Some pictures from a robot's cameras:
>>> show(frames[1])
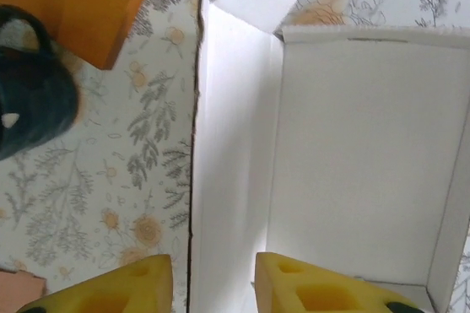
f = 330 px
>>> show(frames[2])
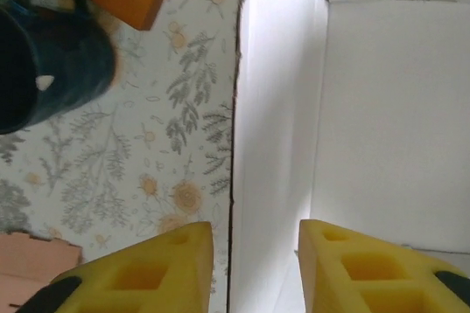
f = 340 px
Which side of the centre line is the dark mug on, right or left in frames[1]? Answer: left
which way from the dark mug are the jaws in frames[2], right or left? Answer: right
